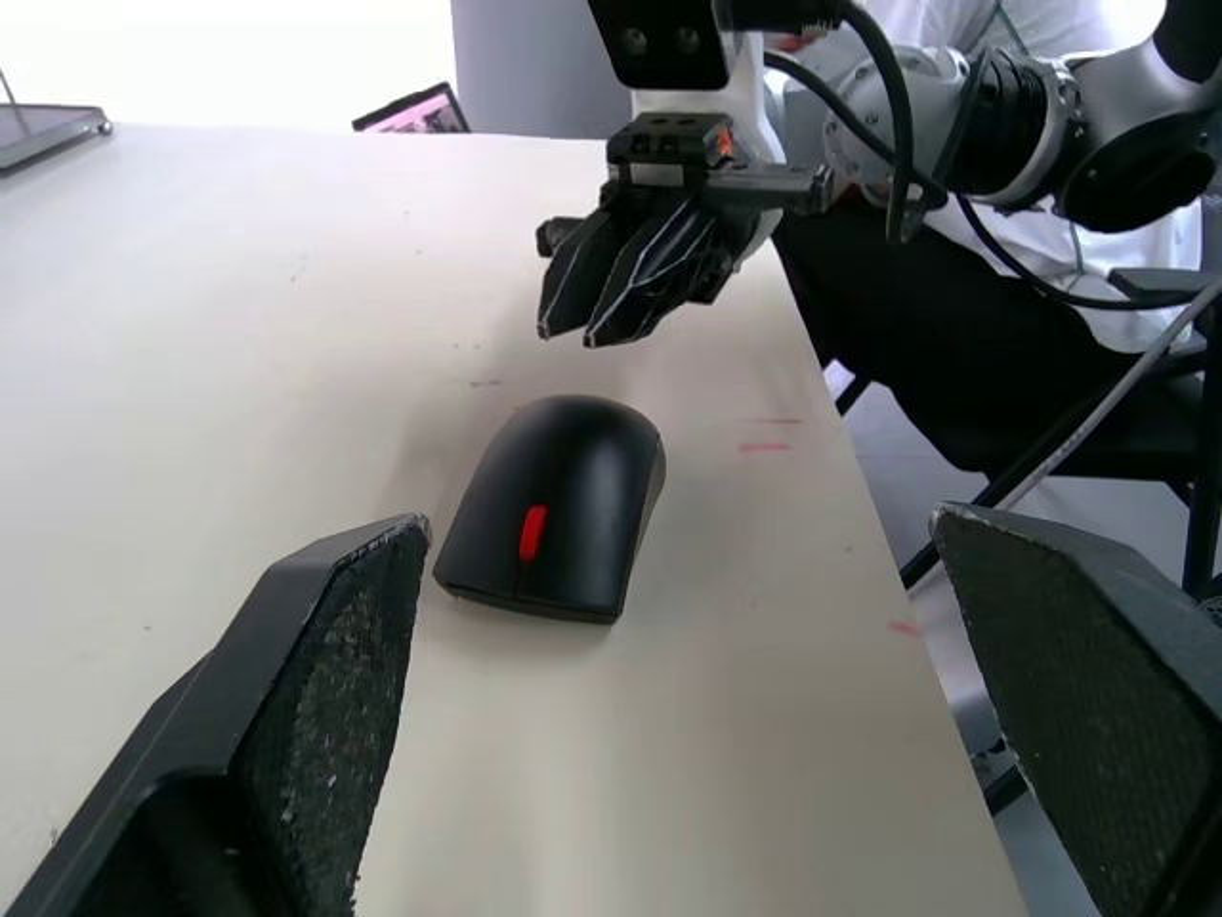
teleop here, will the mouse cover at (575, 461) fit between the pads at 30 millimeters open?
No

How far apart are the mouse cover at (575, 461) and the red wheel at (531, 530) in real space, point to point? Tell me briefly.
I'd say 30 millimeters.

